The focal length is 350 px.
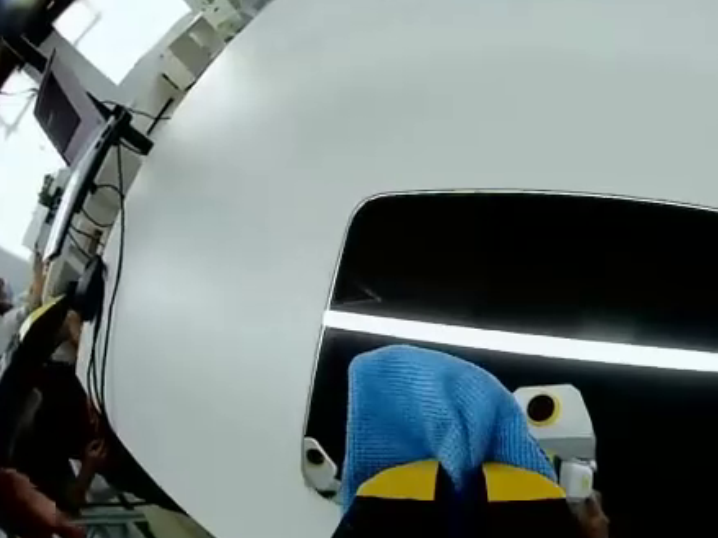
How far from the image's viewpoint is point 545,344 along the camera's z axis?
0.12 metres

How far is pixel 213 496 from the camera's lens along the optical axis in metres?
0.17

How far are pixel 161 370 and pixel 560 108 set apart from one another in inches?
12.85

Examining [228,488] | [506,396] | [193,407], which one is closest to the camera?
[506,396]

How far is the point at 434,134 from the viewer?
188 millimetres

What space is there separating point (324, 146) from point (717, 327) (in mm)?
248

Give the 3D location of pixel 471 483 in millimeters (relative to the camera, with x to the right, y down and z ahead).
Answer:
(32, 65, 85)

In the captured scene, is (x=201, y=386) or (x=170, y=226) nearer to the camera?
(x=201, y=386)

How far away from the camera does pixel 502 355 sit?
12.3cm

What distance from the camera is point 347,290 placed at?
6.72 inches

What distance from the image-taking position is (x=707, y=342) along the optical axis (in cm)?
8.1

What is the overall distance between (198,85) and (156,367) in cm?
66.9

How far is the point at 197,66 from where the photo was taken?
3.16 m

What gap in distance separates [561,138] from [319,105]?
0.609 ft

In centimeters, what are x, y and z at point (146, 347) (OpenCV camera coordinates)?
(-19.2, 6.0, 25.7)

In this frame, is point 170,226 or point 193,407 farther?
point 170,226

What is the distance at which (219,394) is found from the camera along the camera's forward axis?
19.0 centimetres

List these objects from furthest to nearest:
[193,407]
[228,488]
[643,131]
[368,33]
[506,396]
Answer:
[368,33]
[193,407]
[228,488]
[643,131]
[506,396]

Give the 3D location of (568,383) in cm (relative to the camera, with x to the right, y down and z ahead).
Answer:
(7.7, 4.2, 10.6)

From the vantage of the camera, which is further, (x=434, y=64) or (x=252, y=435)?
(x=434, y=64)

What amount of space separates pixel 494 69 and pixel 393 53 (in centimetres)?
9.7

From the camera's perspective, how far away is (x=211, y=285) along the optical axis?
230 mm

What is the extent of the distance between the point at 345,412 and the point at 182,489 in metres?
0.16
